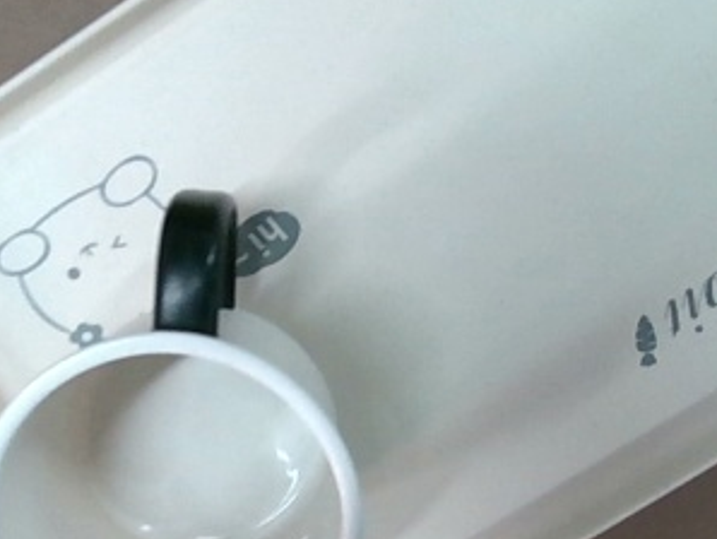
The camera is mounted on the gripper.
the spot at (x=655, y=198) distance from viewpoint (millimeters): 308
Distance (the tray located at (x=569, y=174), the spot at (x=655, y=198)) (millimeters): 30
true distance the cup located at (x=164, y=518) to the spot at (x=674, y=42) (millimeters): 223
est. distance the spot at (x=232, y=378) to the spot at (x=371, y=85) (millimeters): 102
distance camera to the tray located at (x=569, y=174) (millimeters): 305
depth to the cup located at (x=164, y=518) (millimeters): 304
